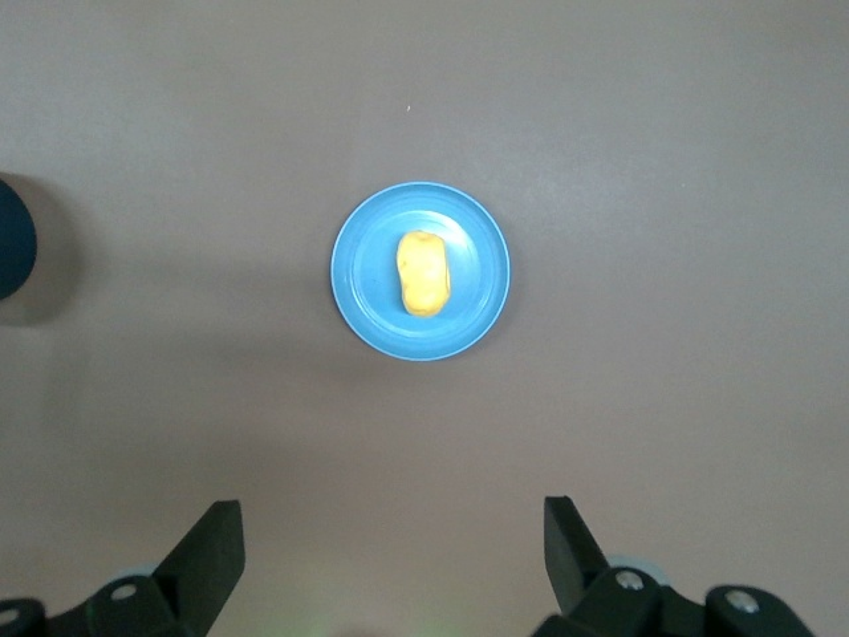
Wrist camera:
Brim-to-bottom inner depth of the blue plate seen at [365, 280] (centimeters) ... 1.4 cm
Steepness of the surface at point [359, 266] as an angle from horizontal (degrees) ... 15°
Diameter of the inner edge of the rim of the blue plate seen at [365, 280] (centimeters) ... 18.2 cm
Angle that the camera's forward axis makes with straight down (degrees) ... 10°
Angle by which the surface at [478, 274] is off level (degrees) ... 11°
